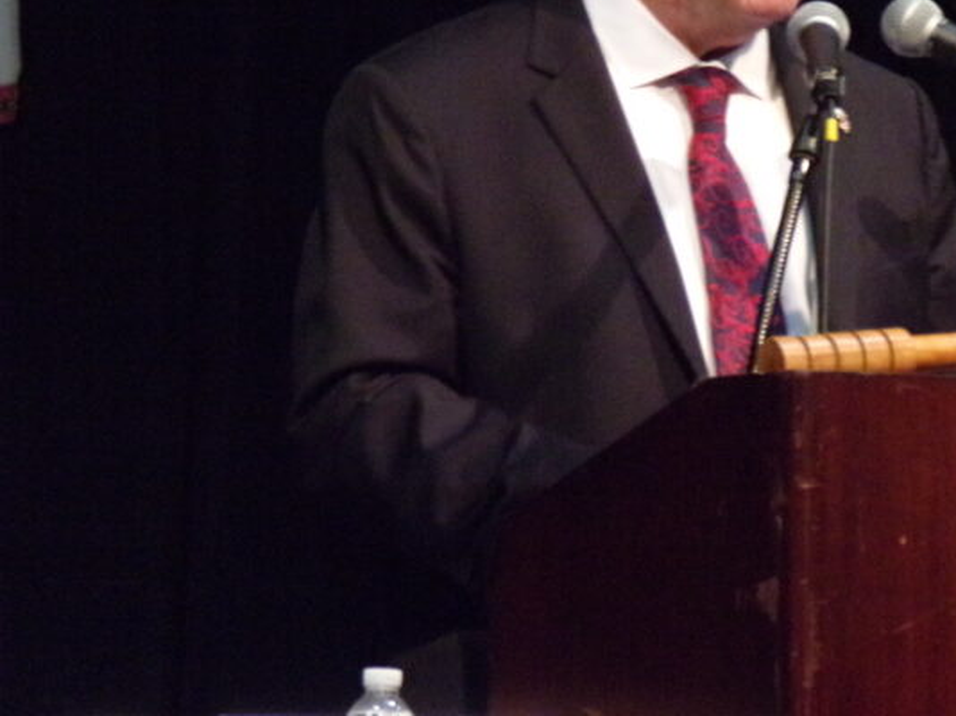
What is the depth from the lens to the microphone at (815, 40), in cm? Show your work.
Opposite edges: (813, 1), (813, 80)
Physical size parallel to the image plane ≈ 6.2 cm
Size in pixels = 80 − 1 = 79 px
Focal length ≈ 12110 px
Distance = focal length × physical size ÷ size in pixels = 12110 × 6.2 ÷ 79 = 950.4 cm
